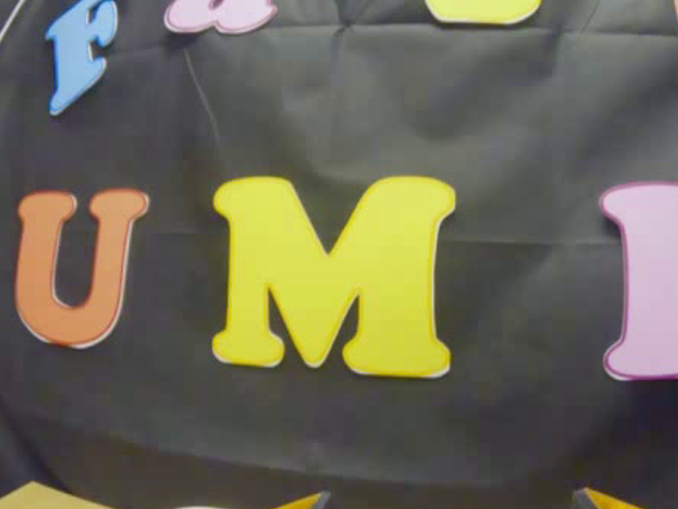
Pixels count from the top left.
What is the depth value of point (501, 414)? Give it in millimeters. A rough figure will do. Number only.
593
What distance separates point (492, 485) from the camera? Give it in millimeters. A rough figure will do. Number only.
589
is the camera less than 1400 mm away from point (362, 417)
Answer yes or no.
yes
I'd like the distance from the camera to point (488, 86). Give it in millimeters. A rough figure will do. Number only.
660
What is the depth value of point (671, 314)? Give it in millimeters. A rough figure will do. Number only.
521
please estimate depth for point (280, 400)
Give it in millimeters. A rough figure will do. Number only.
668
How far apart are point (671, 314) and point (492, 485) in real space, point to point? Give it in millimeters. A rough figure will do. Number only.
364
What is the depth value of point (471, 134)? Give it in millimeters. A rough figure will do. Number only.
660
